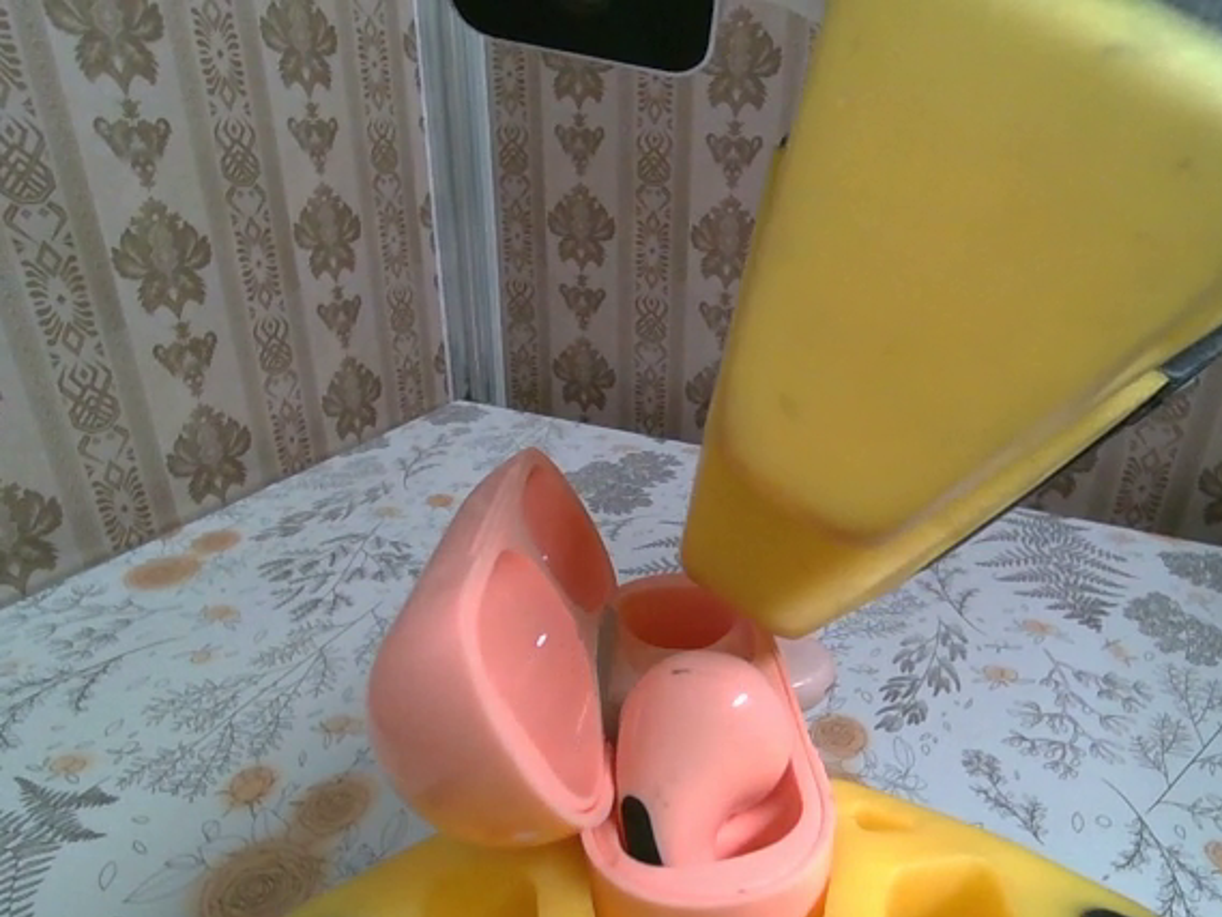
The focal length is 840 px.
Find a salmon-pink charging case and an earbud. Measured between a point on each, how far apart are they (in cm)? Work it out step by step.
Salmon-pink charging case: at (484, 699), depth: about 5.5 cm
Earbud: at (703, 746), depth: about 6.6 cm
Offset across the image: about 1.6 cm
Depth offset = 6.6 - 5.5 = 1.1 cm
Straight-line distance = sqrt(offset across the image^2 + depth offset^2) = sqrt(1.6^2 + 1.1^2) = 1.9 cm
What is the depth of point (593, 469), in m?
0.654
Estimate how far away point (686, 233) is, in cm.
70.9
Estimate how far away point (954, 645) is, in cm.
45.8
